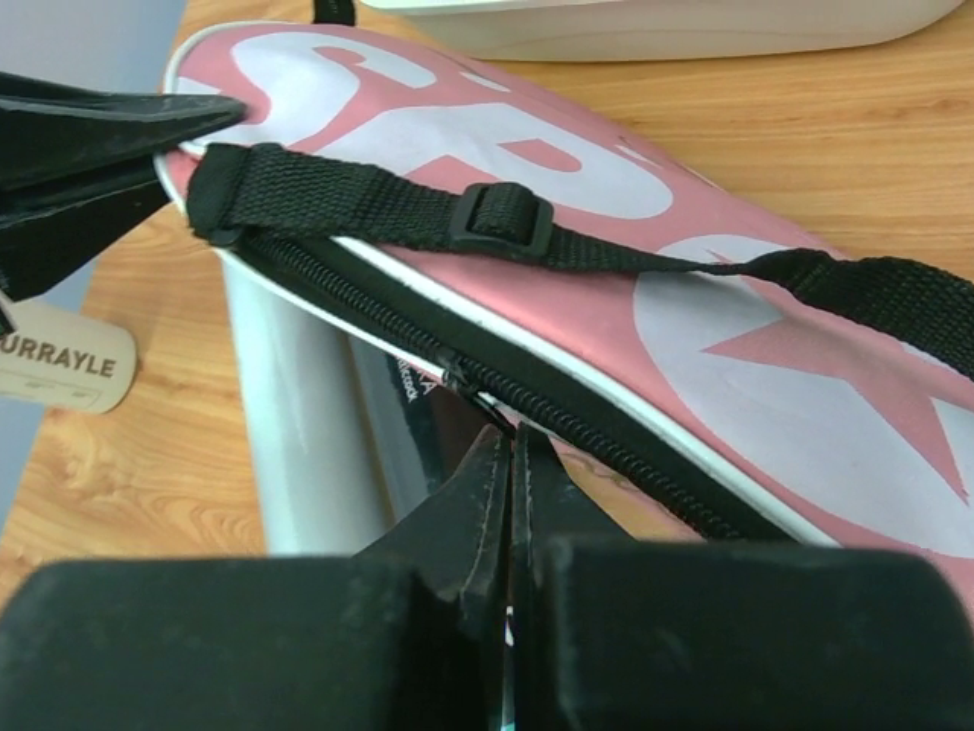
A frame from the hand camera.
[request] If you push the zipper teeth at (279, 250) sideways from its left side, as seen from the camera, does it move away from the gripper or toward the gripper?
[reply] toward the gripper
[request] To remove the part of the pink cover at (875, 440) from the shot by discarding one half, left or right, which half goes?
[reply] right
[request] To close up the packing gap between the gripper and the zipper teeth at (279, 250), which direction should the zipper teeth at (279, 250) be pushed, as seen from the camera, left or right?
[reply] right
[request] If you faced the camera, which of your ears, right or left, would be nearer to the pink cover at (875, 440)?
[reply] left
